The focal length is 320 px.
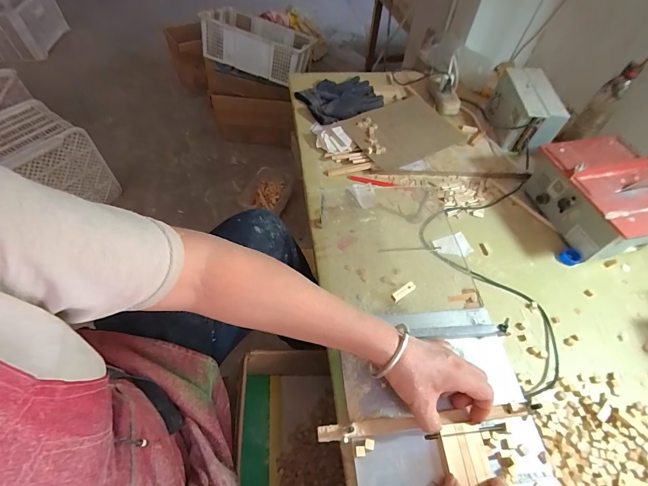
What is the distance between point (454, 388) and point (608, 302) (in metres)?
0.46

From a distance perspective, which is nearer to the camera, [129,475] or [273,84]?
[129,475]

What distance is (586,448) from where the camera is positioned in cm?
45.3

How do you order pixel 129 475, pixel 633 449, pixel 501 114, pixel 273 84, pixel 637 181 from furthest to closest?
pixel 273 84, pixel 501 114, pixel 637 181, pixel 633 449, pixel 129 475

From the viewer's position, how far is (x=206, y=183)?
65.68 inches

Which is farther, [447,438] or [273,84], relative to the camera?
[273,84]

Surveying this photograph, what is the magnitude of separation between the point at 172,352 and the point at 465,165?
2.365 ft

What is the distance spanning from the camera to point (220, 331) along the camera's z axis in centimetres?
48.6

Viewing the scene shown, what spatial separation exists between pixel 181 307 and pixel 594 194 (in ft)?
2.31

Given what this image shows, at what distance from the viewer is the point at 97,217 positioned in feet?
0.79

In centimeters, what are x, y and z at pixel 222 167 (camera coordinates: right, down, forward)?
(-53.4, -39.5, 167.4)

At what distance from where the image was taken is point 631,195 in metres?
0.58

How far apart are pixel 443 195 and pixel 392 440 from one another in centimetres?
50.8

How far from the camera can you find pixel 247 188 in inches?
61.20

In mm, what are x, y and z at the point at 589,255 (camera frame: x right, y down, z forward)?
(513, 24, 617)

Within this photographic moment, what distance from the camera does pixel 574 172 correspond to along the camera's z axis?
594mm

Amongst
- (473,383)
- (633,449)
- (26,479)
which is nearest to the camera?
(26,479)

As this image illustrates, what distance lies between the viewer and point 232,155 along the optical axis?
165.4 centimetres

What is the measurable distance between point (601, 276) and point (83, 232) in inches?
32.38

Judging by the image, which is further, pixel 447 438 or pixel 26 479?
pixel 447 438

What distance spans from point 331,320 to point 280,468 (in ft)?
1.58

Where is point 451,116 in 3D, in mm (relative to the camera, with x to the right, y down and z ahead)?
(331, -330, 833)

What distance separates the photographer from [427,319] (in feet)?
1.48
